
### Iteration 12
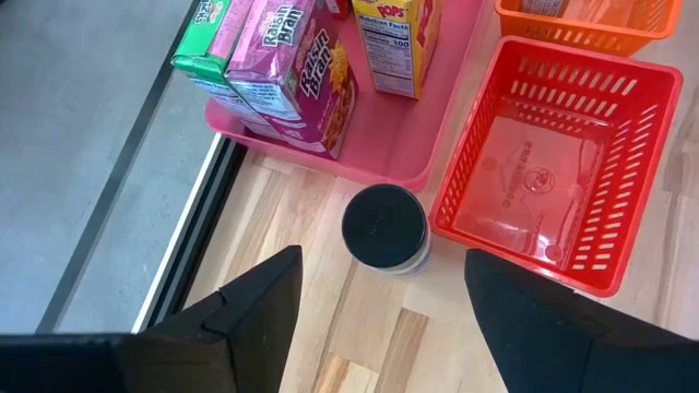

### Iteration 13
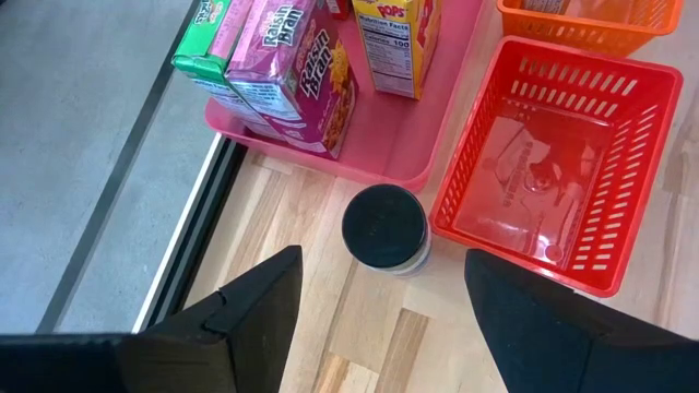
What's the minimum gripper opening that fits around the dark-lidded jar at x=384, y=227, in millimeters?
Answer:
About 45mm
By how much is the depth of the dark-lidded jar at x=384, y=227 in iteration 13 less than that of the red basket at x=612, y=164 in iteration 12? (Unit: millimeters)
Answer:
71mm
